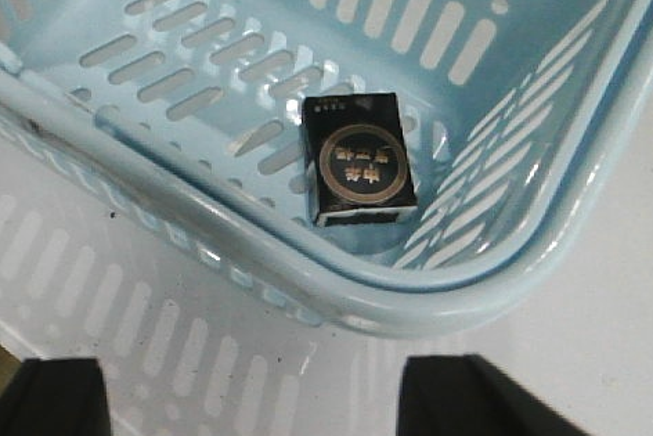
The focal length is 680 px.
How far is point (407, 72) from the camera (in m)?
0.420
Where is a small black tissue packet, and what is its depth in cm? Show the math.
Pixel: (360, 182)
Edge pixels: (352, 94), (364, 221)
Size in pixels = √((364 − 352)² + (221 − 94)²) = 128 px
Physical size ≈ 7.6 cm
Distance from the camera = focal length × physical size ÷ size in pixels = 680 × 7.6 ÷ 128 = 40.4 cm
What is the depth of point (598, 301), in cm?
39.1
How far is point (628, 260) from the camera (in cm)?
40.1
